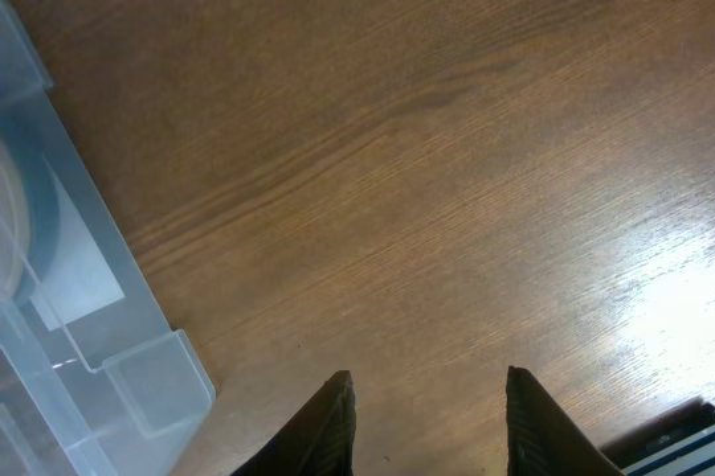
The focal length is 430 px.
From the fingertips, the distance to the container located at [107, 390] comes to 37.5 cm.
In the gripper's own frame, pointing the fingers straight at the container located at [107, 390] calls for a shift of 25.9 cm to the left and 19.1 cm down.
